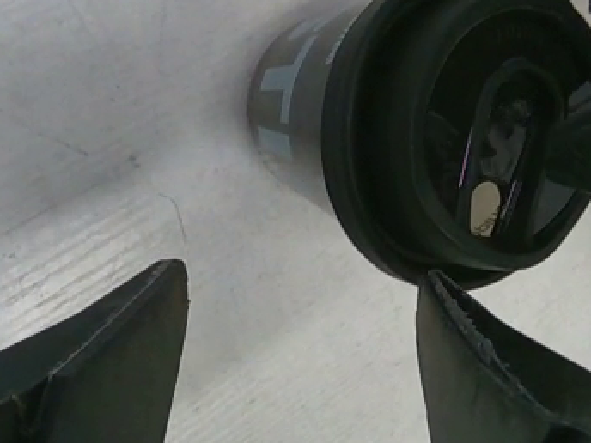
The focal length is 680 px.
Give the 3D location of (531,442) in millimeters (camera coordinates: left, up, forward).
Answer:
(-23, -22, 66)

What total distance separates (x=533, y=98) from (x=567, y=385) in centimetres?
10.4

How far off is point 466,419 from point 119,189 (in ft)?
0.544

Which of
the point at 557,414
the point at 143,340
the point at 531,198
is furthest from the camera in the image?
the point at 531,198

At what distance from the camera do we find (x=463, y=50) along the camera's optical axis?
154 mm

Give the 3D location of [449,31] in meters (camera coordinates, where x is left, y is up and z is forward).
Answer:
(-0.034, 0.042, 0.149)

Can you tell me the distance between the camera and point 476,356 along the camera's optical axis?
0.302ft

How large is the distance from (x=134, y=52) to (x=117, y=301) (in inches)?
5.13

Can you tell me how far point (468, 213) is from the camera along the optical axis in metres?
0.163

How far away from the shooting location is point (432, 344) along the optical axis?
126 millimetres

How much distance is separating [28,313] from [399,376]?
16.0cm

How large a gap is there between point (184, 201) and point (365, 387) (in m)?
0.119

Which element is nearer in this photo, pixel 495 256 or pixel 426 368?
pixel 426 368

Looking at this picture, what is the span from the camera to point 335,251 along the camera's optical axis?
0.276m

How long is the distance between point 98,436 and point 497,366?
0.184ft

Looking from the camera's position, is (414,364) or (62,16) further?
(414,364)

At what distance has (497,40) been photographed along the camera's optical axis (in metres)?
0.159

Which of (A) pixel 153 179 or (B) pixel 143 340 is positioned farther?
(A) pixel 153 179

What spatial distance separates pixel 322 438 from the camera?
29.2cm

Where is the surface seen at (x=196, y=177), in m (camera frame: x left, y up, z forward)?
(0.035, 0.016, 0.244)

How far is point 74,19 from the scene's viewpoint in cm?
21.6

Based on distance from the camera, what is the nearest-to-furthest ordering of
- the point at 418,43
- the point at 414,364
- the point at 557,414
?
the point at 557,414 < the point at 418,43 < the point at 414,364

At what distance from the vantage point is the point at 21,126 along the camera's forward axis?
0.216 meters
